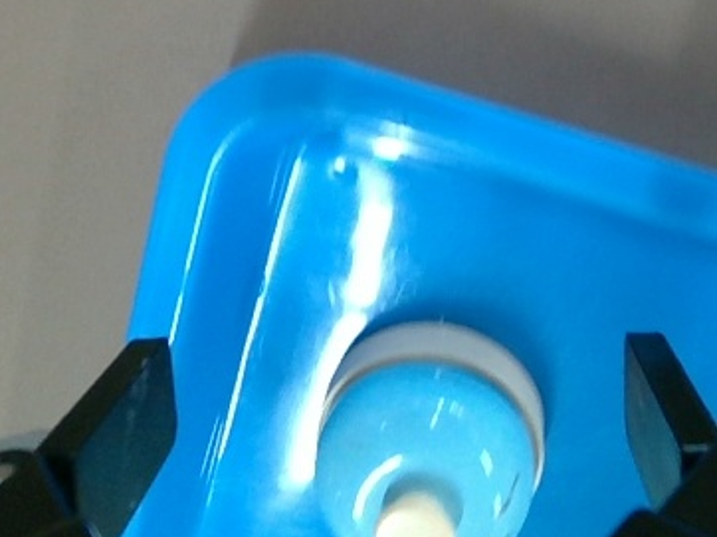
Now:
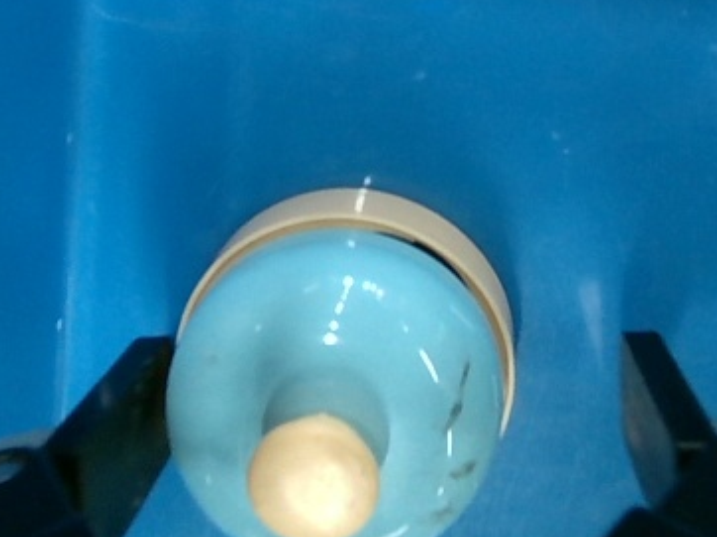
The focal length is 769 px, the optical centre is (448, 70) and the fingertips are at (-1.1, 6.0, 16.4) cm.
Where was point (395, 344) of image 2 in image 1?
[469, 446]
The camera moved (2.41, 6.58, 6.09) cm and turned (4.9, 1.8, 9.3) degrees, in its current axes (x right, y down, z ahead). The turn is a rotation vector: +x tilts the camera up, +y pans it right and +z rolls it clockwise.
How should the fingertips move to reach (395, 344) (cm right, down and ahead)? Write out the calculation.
Match in image 1: (469, 446)
Lens distortion: small
Without the rotation = (469, 446) rotated by (-4.9, -1.8, -9.3) degrees = (514, 523)
Parallax in y = 523 − 344 = 179 px
Pixels from centre = 523 − 70 = 453 px
Depth = (focal length × move down − pixels from centre × move ahead) ÷ parallax = (769 × 6.58 − 453 × 6.09) ÷ 179 = (5060.02 − 2758.77) ÷ 179 = 2301.25 ÷ 179 = 12.9 cm
Right of the camera = (x − centre x) × depth ÷ focal length = (395 − 448) × 12.9 ÷ 769 = -0.9 cm
Down from the camera = (y − centre y) × depth ÷ focal length = (344 − 70) × 12.9 ÷ 769 = 4.6 cm
From the fingertips = (right, down, depth) − fingertips = (-0.9, 4.6, 12.9) − (-1.1, 6.0, 16.4) = (0.2, -1.4, -3.5) cm
Is that point where the fingertips would close? maybe
